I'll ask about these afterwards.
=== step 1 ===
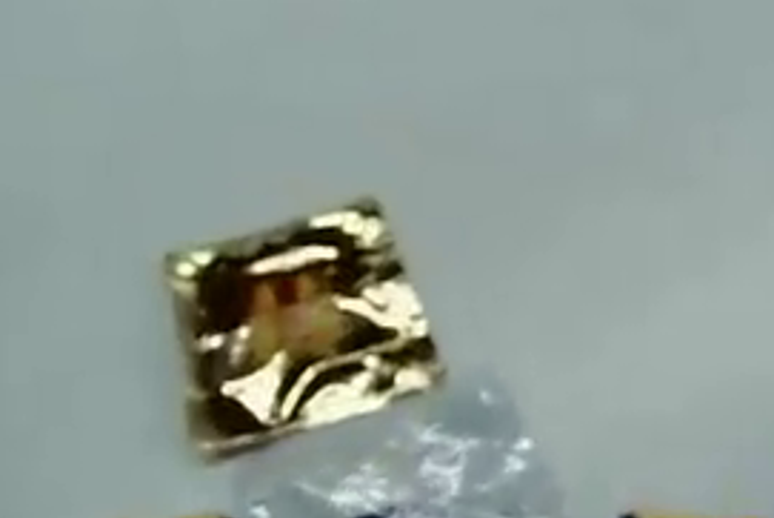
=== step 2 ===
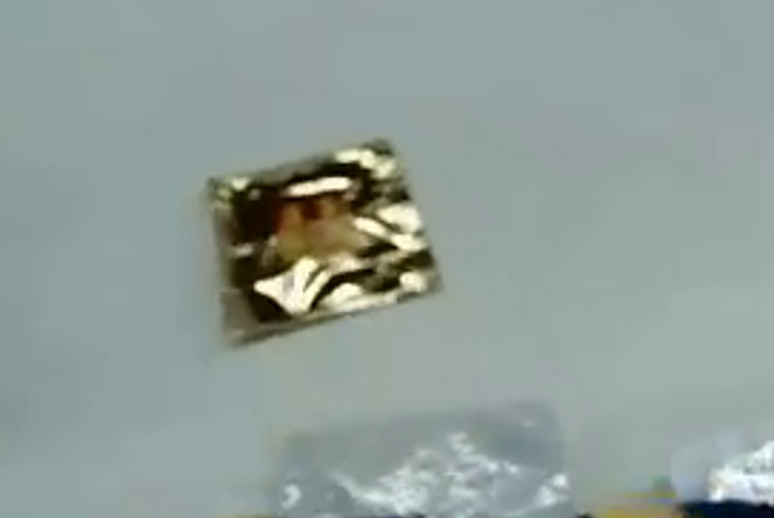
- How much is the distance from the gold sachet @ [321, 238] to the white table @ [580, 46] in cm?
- About 14.3 centimeters.
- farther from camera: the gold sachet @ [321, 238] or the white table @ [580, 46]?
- The white table.
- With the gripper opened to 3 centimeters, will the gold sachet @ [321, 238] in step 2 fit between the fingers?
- No.
